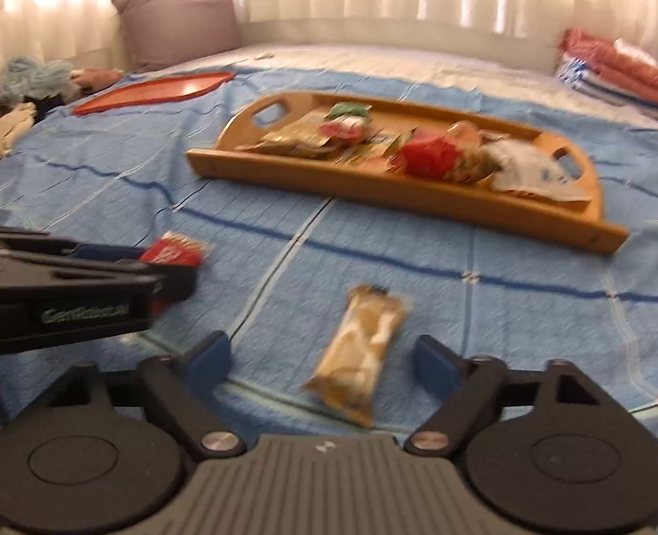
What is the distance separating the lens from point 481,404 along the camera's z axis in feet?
0.230

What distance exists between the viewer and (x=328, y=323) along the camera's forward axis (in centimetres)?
17.7

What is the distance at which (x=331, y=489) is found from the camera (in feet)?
0.155

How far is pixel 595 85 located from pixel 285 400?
1366 millimetres

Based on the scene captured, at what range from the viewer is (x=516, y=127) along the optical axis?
40.2 cm

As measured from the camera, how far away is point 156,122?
0.463 metres

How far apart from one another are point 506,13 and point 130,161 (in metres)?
1.543

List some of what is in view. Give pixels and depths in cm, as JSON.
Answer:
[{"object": "golden wrapped snack bar", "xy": [364, 348], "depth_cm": 14.7}]

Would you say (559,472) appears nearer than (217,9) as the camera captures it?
Yes

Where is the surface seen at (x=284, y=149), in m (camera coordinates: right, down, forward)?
(-0.038, -0.101, 0.294)

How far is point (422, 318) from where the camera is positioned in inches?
7.06

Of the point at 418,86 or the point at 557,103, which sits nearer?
the point at 418,86

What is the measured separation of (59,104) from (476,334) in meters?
1.088

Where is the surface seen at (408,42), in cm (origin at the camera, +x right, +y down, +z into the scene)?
(36.1, -100.5, 135.5)

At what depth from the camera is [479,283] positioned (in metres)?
0.200

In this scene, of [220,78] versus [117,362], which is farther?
[220,78]

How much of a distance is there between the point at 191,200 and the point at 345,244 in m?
0.136

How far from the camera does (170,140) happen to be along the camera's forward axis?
1.173 ft
